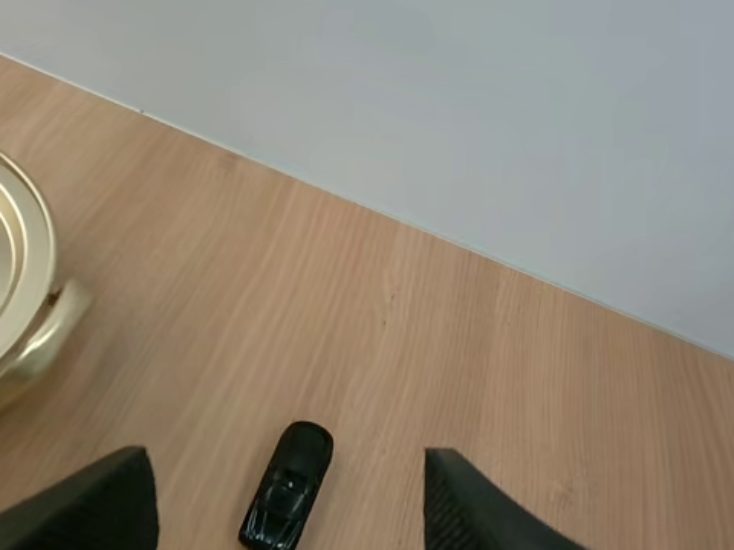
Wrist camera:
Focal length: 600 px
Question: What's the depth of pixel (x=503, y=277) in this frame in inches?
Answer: approximately 17.4 in

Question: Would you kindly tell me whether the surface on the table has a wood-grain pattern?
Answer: Yes, it does.

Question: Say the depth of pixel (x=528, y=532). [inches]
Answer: approximately 3.3 in

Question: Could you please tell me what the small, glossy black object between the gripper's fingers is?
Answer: A toy car

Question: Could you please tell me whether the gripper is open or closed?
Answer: The gripper is open.

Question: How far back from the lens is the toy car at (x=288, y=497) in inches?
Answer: approximately 10.7 in

